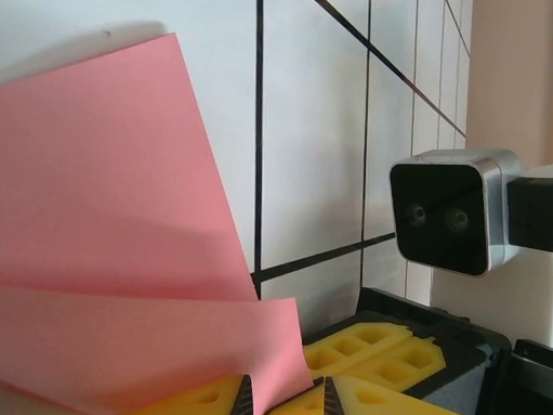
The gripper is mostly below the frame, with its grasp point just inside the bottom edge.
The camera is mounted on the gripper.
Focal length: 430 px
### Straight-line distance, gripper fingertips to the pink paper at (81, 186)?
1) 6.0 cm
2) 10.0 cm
1

